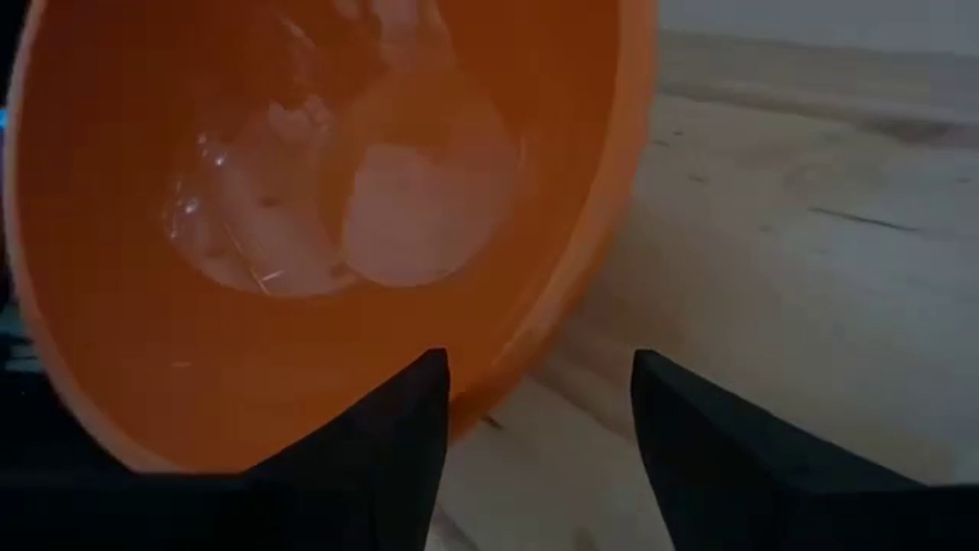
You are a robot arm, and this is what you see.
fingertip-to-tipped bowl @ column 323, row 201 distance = 0.144 meters
